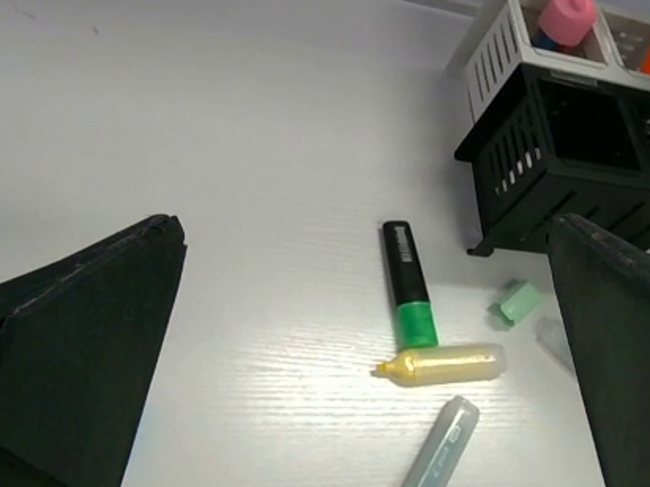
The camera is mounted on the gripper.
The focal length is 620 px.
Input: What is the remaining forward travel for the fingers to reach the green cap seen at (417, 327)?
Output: 10.7 centimetres.
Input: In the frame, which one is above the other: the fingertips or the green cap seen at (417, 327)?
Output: The fingertips.
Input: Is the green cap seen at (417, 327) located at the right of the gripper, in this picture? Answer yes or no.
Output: Yes.
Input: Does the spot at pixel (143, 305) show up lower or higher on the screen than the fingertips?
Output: Lower.
